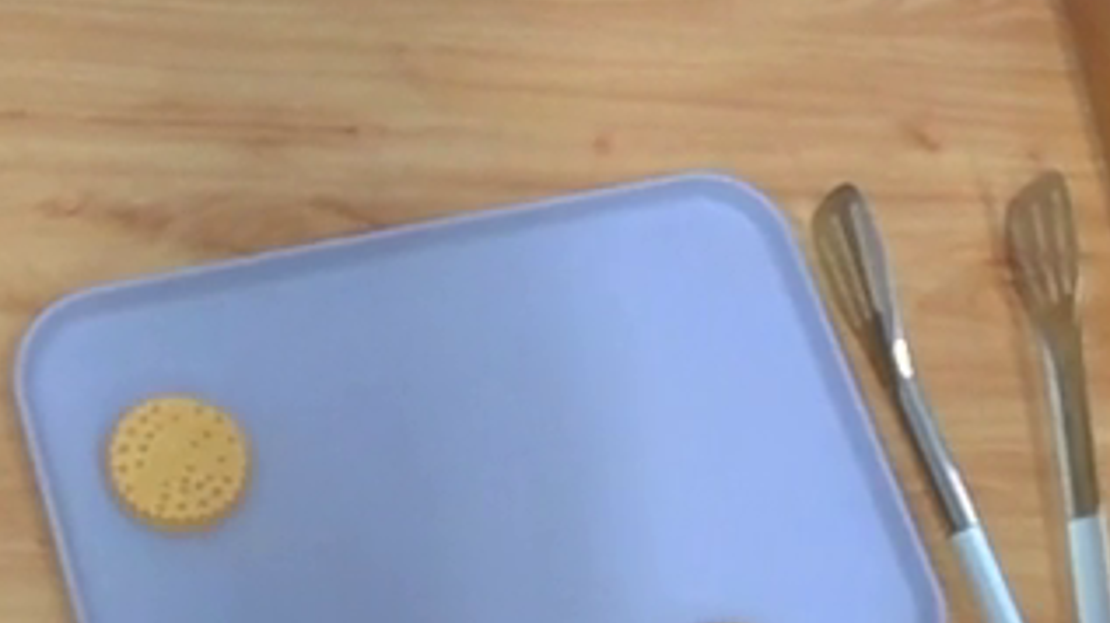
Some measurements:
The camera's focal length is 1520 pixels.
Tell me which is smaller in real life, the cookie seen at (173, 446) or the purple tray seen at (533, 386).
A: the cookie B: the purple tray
A
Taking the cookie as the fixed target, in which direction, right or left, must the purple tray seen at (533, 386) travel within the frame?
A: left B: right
A
